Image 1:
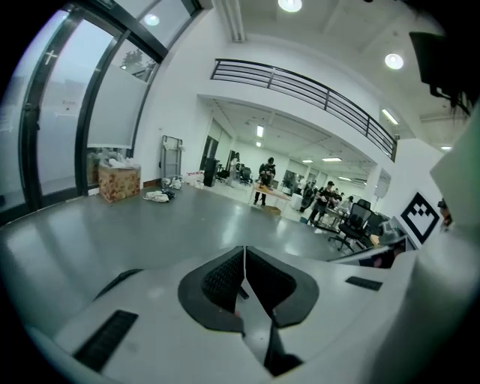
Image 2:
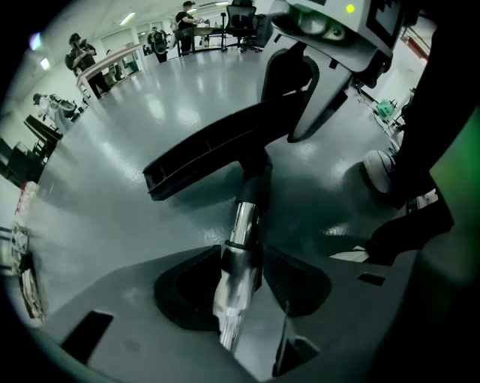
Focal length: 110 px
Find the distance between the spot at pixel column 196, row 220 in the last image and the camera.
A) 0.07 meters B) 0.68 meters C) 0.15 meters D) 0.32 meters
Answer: C) 0.15 meters
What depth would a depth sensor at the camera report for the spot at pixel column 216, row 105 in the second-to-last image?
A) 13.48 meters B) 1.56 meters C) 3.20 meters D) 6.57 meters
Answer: C) 3.20 meters
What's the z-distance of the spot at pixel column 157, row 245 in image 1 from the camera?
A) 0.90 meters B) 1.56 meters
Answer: A) 0.90 meters
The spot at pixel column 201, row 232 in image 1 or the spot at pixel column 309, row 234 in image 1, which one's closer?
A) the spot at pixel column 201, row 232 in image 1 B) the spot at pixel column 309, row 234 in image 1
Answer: A) the spot at pixel column 201, row 232 in image 1
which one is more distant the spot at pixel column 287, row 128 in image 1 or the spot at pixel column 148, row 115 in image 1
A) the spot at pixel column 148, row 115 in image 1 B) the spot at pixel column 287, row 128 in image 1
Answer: B) the spot at pixel column 287, row 128 in image 1
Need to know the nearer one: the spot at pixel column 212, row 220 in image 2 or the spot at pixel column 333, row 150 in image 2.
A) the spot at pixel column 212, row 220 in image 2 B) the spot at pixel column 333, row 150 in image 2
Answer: A) the spot at pixel column 212, row 220 in image 2
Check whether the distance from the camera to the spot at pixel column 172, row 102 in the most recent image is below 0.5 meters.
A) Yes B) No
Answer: A) Yes
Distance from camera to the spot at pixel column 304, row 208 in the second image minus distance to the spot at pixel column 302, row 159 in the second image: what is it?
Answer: -0.03 meters
